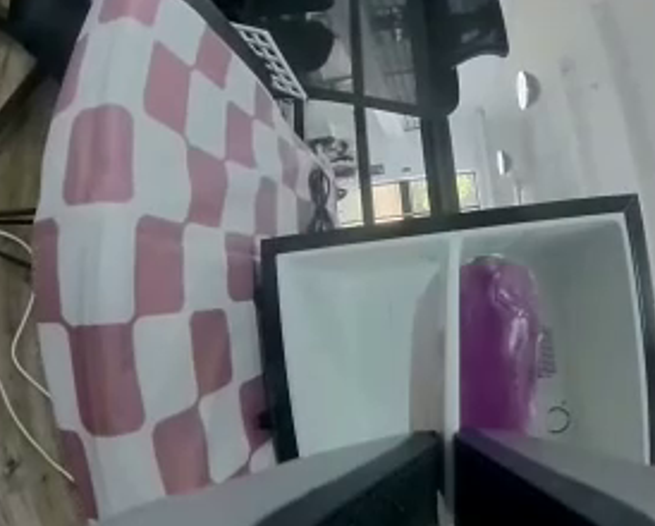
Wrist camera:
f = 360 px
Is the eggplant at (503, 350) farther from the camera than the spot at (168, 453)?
No
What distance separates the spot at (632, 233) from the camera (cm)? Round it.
32 cm
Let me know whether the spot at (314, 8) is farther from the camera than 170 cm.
No
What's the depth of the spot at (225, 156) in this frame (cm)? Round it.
47 cm
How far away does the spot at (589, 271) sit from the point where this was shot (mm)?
401 mm
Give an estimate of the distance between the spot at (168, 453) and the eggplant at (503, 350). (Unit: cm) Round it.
32 cm
